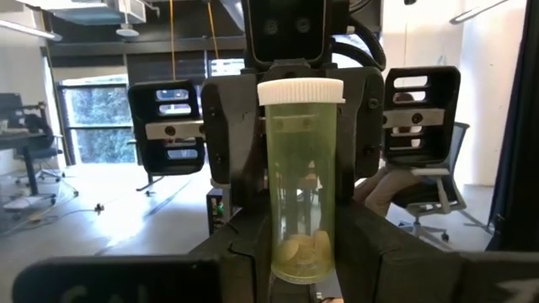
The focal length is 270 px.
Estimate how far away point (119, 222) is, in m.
3.070
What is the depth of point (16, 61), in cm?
405.4
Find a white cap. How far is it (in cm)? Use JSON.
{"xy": [296, 89], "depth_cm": 8.0}
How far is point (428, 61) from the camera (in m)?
3.992
